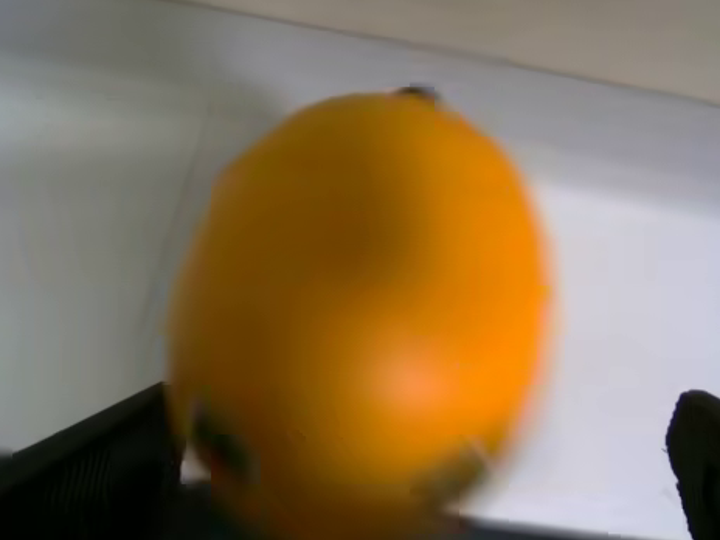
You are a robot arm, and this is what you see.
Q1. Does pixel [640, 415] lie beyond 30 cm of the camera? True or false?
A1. False

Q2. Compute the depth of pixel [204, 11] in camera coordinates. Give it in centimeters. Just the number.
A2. 22.9

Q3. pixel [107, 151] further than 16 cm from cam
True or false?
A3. True

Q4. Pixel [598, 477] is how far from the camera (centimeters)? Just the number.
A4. 17.0

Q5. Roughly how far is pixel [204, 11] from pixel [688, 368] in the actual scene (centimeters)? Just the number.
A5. 25.2

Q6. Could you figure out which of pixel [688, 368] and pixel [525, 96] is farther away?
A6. pixel [525, 96]

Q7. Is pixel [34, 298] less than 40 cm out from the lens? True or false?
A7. True

